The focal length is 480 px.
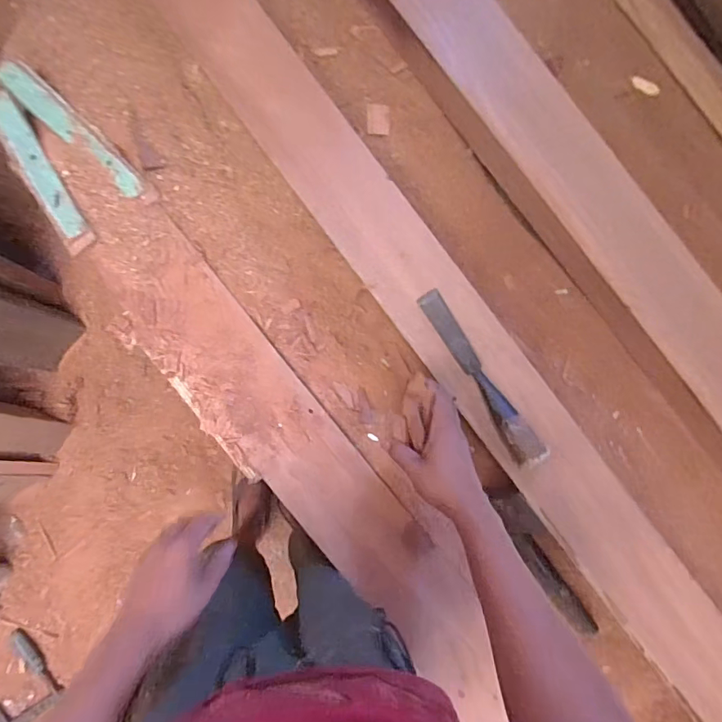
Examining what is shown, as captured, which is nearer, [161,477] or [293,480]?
[293,480]

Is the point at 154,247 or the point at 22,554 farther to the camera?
the point at 22,554

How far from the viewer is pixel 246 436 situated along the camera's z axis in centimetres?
66.0

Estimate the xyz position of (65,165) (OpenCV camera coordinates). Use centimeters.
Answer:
(-41.4, -27.3, 66.8)

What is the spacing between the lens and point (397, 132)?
27.23 inches

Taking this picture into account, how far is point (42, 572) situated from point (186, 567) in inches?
44.93

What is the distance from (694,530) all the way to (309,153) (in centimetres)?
74.2

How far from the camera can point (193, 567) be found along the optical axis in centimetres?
47.6

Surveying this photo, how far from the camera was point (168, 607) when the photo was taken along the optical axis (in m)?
0.436

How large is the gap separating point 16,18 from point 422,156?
27.87 inches

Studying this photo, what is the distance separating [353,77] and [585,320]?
479mm

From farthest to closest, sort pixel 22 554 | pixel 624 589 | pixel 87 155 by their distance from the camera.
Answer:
pixel 22 554, pixel 87 155, pixel 624 589

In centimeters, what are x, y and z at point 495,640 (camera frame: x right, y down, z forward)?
(11.7, 24.3, 41.0)

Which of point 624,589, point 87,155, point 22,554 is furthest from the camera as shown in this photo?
point 22,554

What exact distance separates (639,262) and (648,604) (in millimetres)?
436

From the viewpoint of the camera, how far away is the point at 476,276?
0.715 metres

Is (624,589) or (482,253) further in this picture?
(482,253)

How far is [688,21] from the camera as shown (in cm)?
88.4

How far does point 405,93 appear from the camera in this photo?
0.693 m

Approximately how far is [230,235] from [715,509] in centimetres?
78.8

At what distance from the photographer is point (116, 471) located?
1318 mm

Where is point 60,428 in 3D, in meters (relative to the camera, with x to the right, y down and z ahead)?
(-0.808, 0.182, 1.274)

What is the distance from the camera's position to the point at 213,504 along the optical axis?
1.335m
